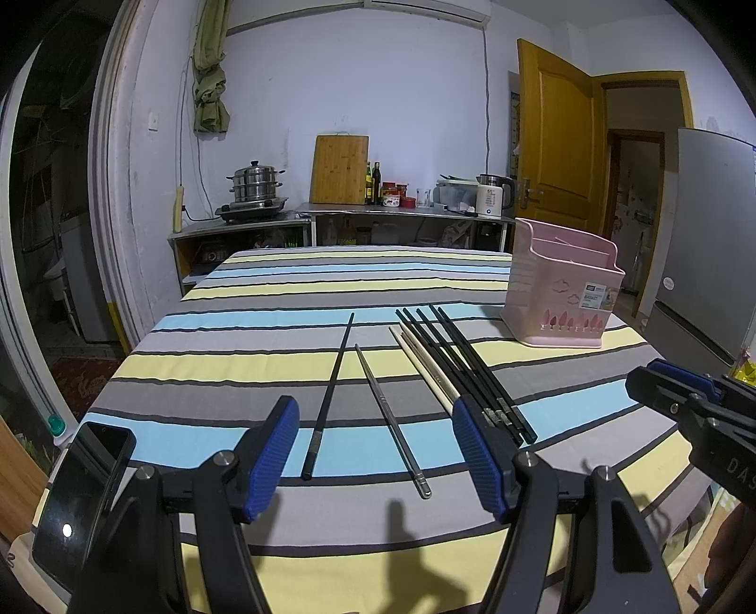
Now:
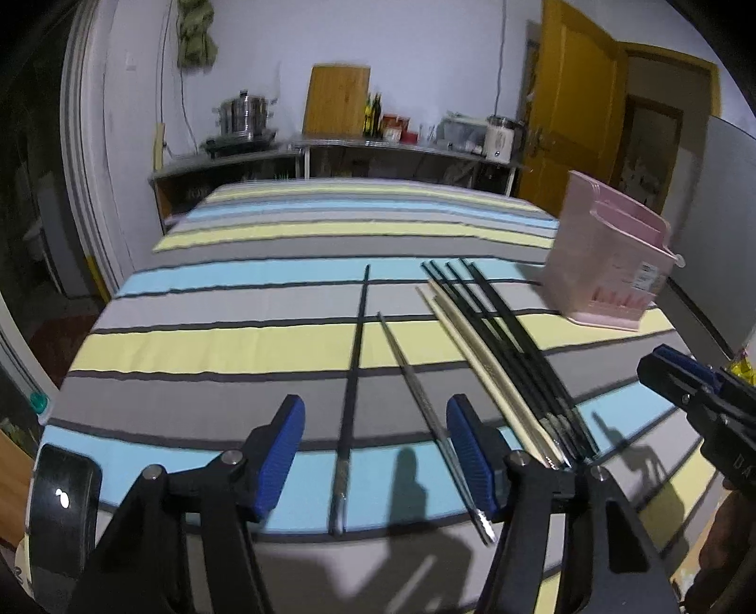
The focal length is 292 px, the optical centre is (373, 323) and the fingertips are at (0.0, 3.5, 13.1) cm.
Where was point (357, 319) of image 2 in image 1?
[339, 349]
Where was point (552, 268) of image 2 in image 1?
[510, 304]
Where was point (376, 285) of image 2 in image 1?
[357, 327]
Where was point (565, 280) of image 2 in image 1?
[520, 312]
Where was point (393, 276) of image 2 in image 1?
[372, 320]
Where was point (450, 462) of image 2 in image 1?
[397, 439]
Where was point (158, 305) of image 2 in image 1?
[189, 338]
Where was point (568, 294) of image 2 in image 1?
[521, 323]
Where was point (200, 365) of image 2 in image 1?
[221, 376]
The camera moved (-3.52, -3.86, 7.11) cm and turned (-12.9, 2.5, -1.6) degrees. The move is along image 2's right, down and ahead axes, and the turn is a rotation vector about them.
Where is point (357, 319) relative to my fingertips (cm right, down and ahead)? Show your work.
In image 1: (339, 349)
Lens distortion: small
Corrected for the turn = (339, 349) rotated by (12.9, -2.5, 1.6) degrees = (326, 282)
Disparity in y = 282 - 319 = -37 px
Pixels from centre = 282 - 323 = -41 px
Depth = (focal length * move down - pixels from centre * move ahead) / disparity = (292 * (-3.86) - (-41) * 7.11) / (-37) = (-1127.12 - (-291.51)) / (-37) = -835.61 / (-37) = 22.6 cm
Right of the camera = (x - centre x) * depth / focal length = (357 - 373) * 22.6 / 292 = -1.2 cm
Down from the camera = (y - centre y) * depth / focal length = (319 - 323) * 22.6 / 292 = -0.3 cm
Offset = (right, down, depth) - fingertips = (-1.2, -0.3, 22.6) - (0.0, 3.5, 13.1) = (-1.2, -3.8, 9.5) cm
Between the fingers? no
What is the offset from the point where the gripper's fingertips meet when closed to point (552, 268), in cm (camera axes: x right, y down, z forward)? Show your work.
In image 1: (510, 304)
Lens distortion: too large to triangulate
Depth by eye ~ 26.7 cm
Right of the camera ~ 19.2 cm
Down from the camera ~ -5.9 cm
Offset = (right, down, depth) - fingertips = (19.2, -5.9, 26.7) - (0.0, 3.5, 13.1) = (19.2, -9.4, 13.6) cm
Between the fingers? no
